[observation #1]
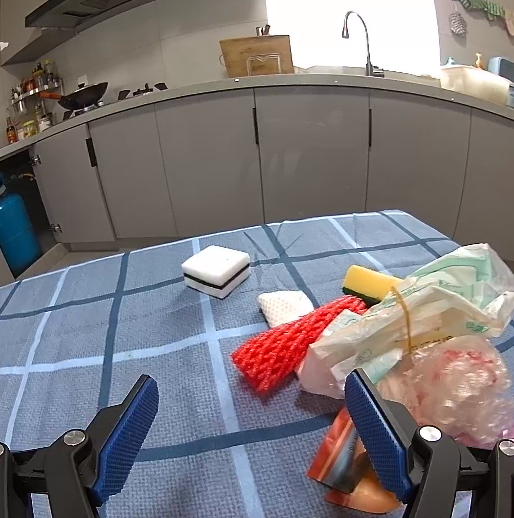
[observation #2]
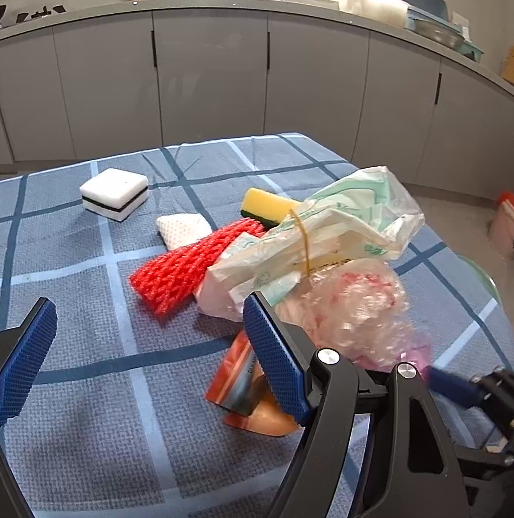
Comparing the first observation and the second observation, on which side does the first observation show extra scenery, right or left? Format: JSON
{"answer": "left"}

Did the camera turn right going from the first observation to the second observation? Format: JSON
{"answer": "yes"}

